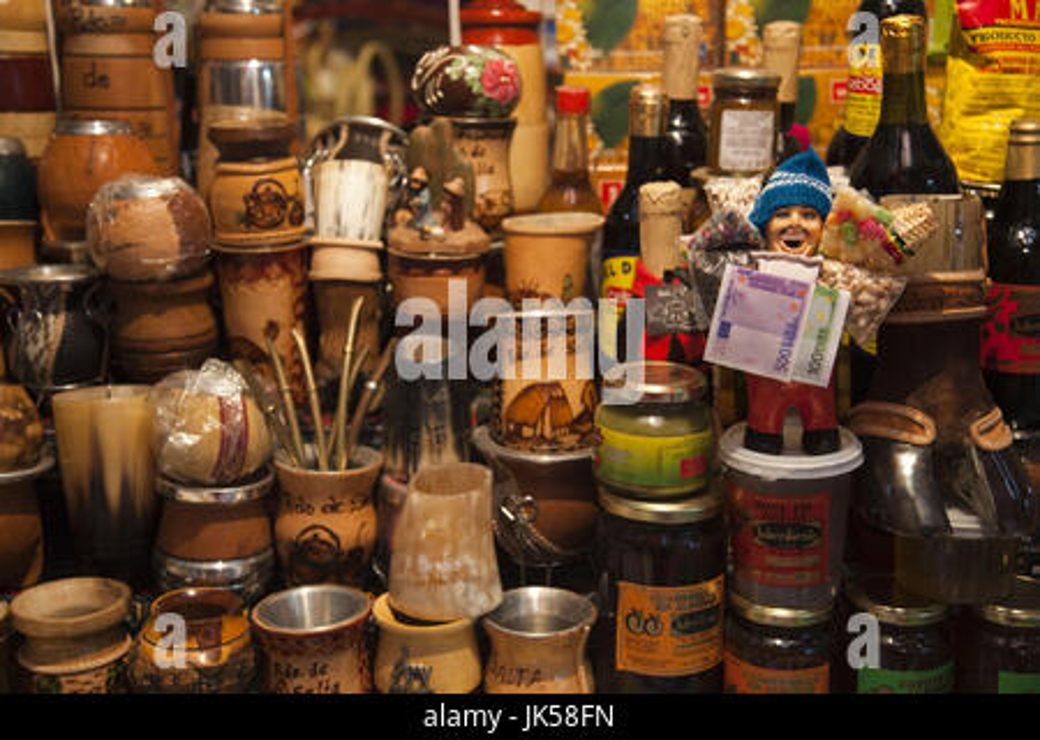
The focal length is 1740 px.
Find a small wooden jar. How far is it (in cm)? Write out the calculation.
Pixel: (255, 183)
Endpoints: (248, 121), (264, 243)
Size in pixels = √((264 - 248)² + (243 - 121)²) = 123 px
Real size ≈ 9.2 cm
Distance = focal length × real size / size in pixels = 1740 × 9.2 / 123 = 130.1 cm
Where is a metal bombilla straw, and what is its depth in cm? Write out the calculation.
Pixel: (345, 387)
Endpoints: (336, 468), (354, 299)
Size in pixels = √((354 - 336)² + (468 - 299)²) = 170 px
Real size ≈ 12.1 cm
Distance = focal length × real size / size in pixels = 1740 × 12.1 / 170 = 123.8 cm
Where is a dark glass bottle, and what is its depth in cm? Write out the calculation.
Pixel: (629, 213)
Endpoints: (606, 354), (652, 86)
Size in pixels = √((652 - 606)² + (354 - 86)²) = 272 px
Real size ≈ 20.1 cm
Distance = focal length × real size / size in pixels = 1740 × 20.1 / 272 = 128.6 cm
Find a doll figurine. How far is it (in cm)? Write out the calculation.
Pixel: (800, 237)
Endpoints: (782, 452), (796, 156)
Size in pixels = √((796 - 782)² + (452 - 156)²) = 296 px
Real size ≈ 19.0 cm
Distance = focal length × real size / size in pixels = 1740 × 19.0 / 296 = 111.7 cm
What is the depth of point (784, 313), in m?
1.079
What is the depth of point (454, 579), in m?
1.119
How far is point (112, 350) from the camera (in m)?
1.317
